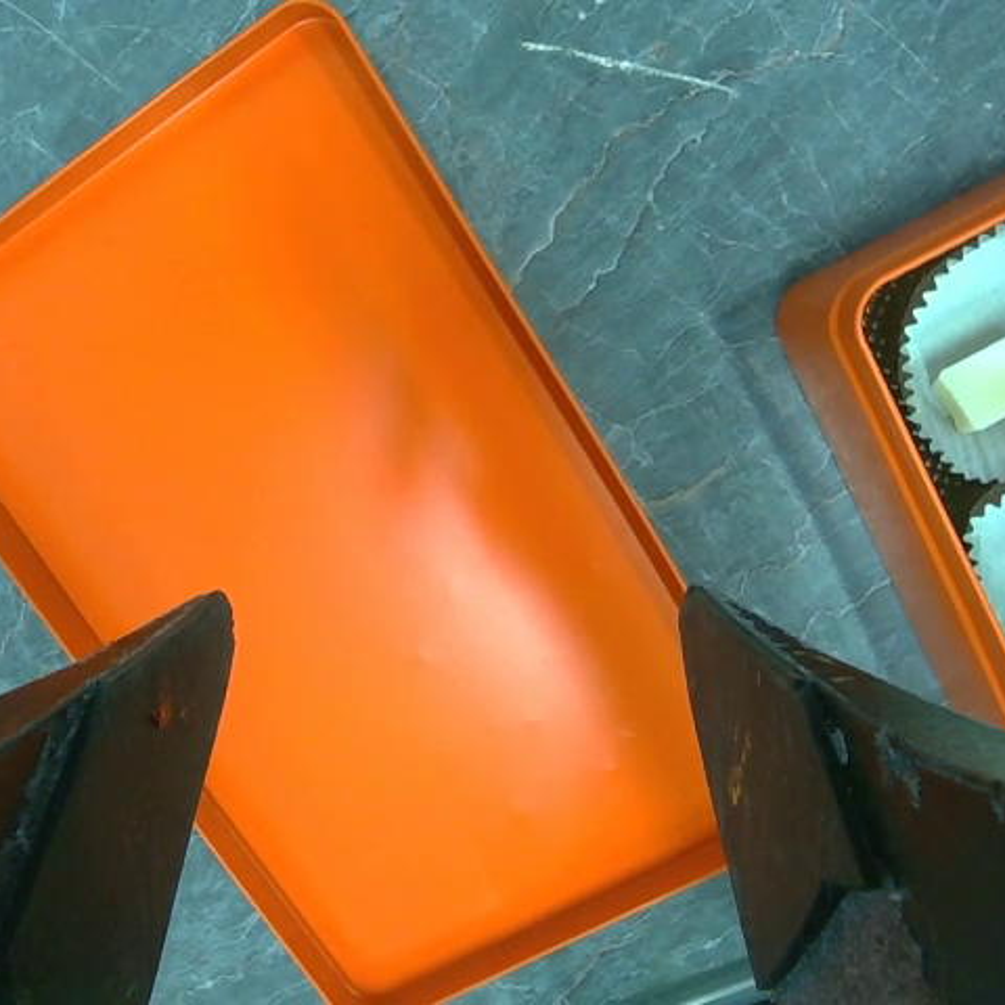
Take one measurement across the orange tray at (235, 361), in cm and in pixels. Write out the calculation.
True span ≈ 33.1 cm
Edge pixels: (78, 162), (625, 912)
Apparent span = √((625 - 78)² + (912 - 162)²) = 928 px
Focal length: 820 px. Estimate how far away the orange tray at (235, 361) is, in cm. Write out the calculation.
Distance from the camera = focal length · true span / apparent span = 820 · 33.1 / 928 = 29.2 cm
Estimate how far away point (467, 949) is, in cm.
32.4
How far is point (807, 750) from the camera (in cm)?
9.5
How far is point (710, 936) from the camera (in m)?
0.32
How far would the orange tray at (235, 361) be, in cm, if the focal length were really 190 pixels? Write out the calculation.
Distance from the camera = focal length · true span / apparent span = 190 · 33.1 / 928 = 6.8 cm
